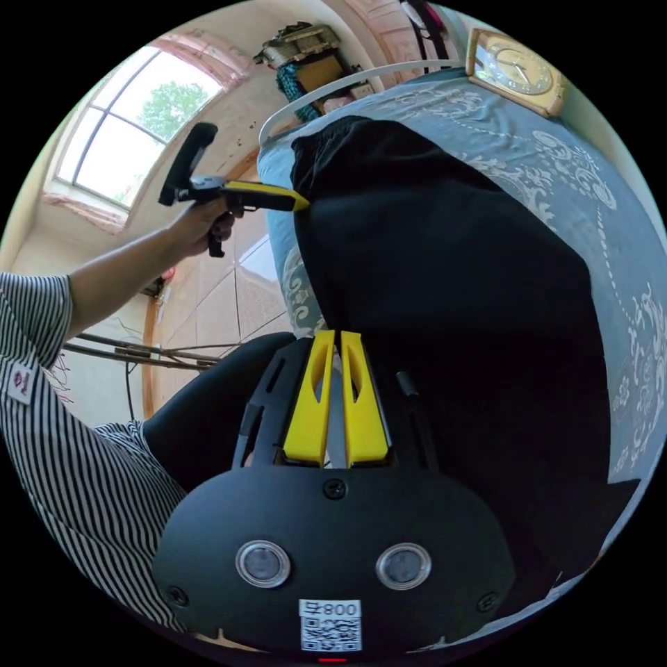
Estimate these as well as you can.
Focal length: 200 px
Q: Would you say point (x=190, y=299) or point (x=267, y=270) is farther from the camera?
A: point (x=190, y=299)
Q: Please identify which of point (x=189, y=331) and point (x=165, y=310) is nearest the camera.
A: point (x=189, y=331)
Q: Is it point (x=243, y=237) or point (x=292, y=271) that's farther from the camera?
A: point (x=243, y=237)
Q: i need the depth for point (x=258, y=238)
A: 1.48 metres
